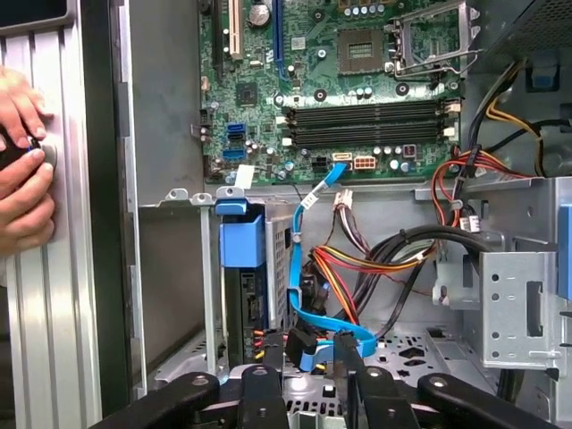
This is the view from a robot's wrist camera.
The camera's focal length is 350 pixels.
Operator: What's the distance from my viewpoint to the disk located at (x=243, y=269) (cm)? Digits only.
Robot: 22
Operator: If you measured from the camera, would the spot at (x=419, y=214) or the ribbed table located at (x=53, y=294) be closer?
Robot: spot at (x=419, y=214)
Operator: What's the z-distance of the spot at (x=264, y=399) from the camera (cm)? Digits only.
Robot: 9
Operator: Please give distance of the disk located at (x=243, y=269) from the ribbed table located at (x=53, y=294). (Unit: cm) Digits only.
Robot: 34
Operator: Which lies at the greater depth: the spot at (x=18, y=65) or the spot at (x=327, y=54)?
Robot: spot at (x=18, y=65)
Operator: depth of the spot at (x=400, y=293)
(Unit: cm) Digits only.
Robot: 34
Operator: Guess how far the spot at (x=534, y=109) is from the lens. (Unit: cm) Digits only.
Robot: 31
